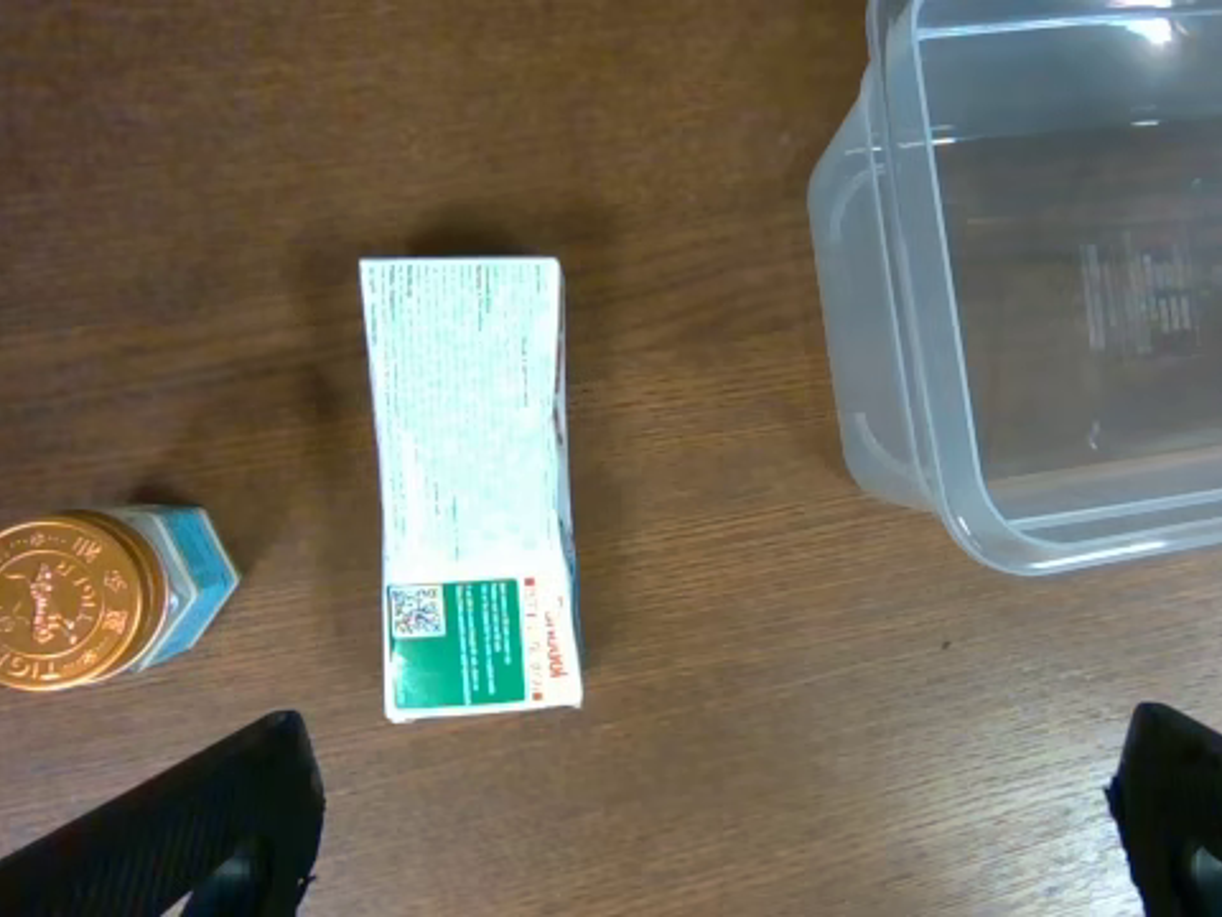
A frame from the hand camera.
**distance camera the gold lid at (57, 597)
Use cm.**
It's about 17.8 cm away.

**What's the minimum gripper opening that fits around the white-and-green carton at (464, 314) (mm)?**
It measures about 46 mm.

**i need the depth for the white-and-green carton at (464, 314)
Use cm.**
The depth is 21.3 cm.

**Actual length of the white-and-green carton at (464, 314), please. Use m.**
Roughly 0.117 m at its longest.

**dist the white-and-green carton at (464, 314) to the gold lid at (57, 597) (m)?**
I get 0.109 m.

